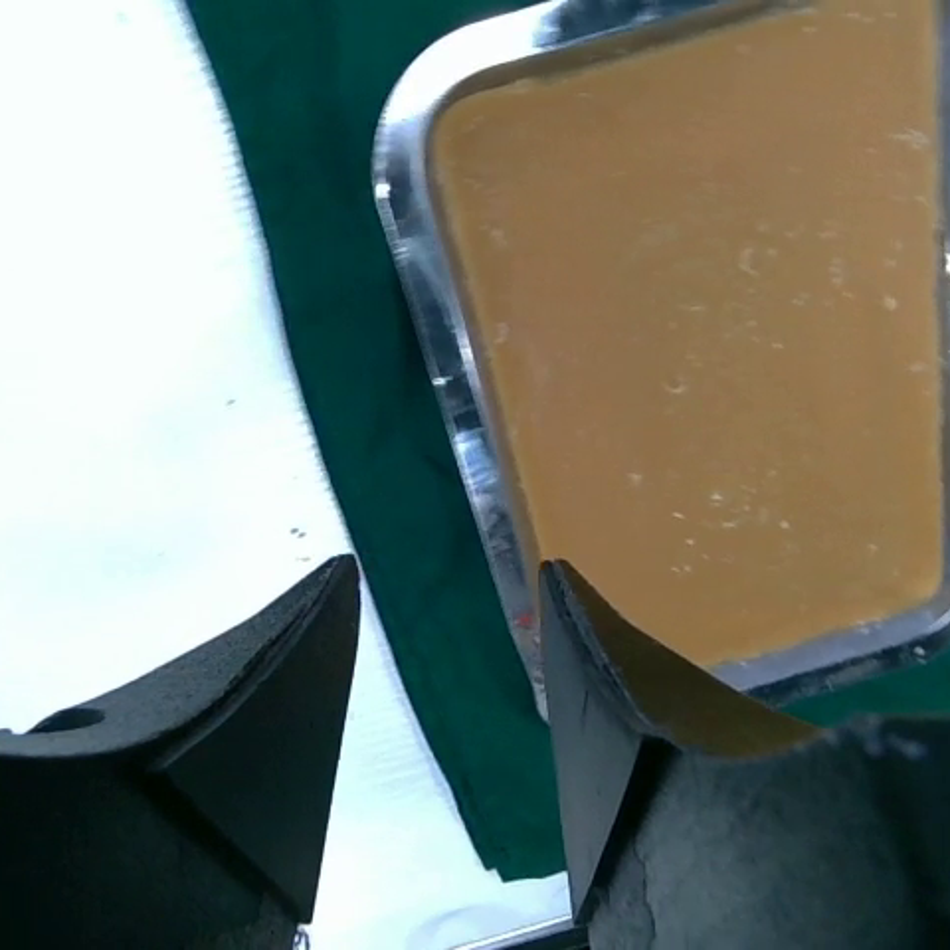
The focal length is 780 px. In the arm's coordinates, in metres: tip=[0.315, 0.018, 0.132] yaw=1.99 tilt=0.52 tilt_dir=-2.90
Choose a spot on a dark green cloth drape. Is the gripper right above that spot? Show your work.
Dark green cloth drape: at (307, 70)
Spot straight below the gripper: (432, 409)
Error right in the image ≈ -0.033 m
Error up in the image ≈ 0.098 m
Image right, in the arm's axes = (cos(yaw), sin(yaw)) = (cos(1.99), sin(1.99)) = (-0.407, 0.913)
Image up, in the arm's axes = (-sin(yaw), cos(yaw)) = (-0.913, -0.407)
Move = error right × image right + error up × image up = -0.033 × (-0.407, 0.913) + 0.098 × (-0.913, -0.407) = (-0.076, -0.070) m
New position = tip + move = (0.315, 0.018) + (-0.076, -0.070) = (0.239, -0.052) m
Length of the move = √((-0.076)² + (-0.070)²) = 0.103 m
Lined up (within 0.02 m)? 0.103 ≥ 0.02, so no
